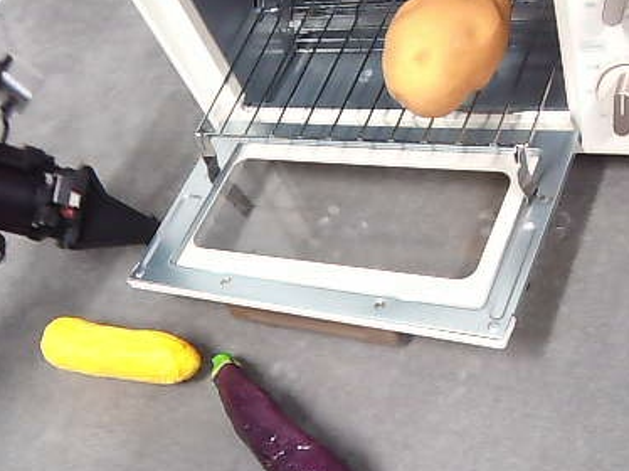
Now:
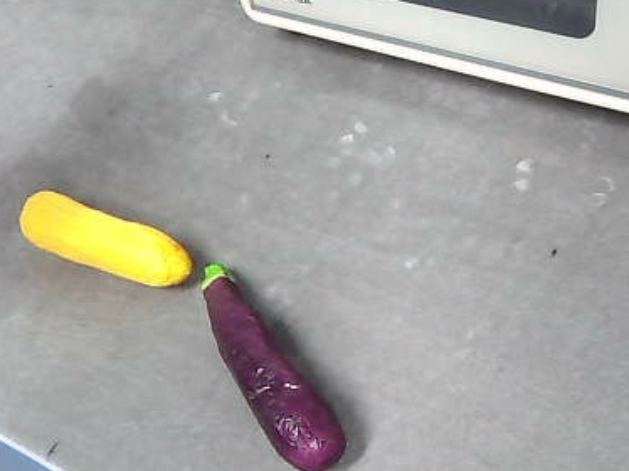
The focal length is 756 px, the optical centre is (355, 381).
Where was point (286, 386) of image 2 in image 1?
[299, 448]
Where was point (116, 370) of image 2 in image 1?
[145, 467]
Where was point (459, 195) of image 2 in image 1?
[433, 253]
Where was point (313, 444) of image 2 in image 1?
out of view
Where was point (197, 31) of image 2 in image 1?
[178, 157]
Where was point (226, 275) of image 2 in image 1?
[232, 361]
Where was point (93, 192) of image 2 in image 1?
[104, 312]
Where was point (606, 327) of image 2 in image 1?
[587, 344]
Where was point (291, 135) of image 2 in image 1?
[274, 229]
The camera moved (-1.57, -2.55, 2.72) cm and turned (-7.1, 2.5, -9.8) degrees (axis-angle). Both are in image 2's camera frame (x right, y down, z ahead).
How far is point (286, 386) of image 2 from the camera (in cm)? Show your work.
In image 1: (299, 448)
Lens distortion: small
Corrected for the turn = (299, 448) rotated by (7.1, -2.5, 9.8) degrees = (263, 341)
Shift in y = 341 - 386 = -45 px
Pixels from centre = 341 - 381 = -40 px
Depth = (focal length * move down - pixels from centre * move ahead) / shift = (756 * (-2.55) - (-40) * 2.72) / (-45) = (-1927.8 - (-108.8)) / (-45) = -1819 / (-45) = 40.4 cm
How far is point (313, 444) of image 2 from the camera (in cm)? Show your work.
In image 1: out of view, so can't triangulate
Depth ≈ 39.9 cm
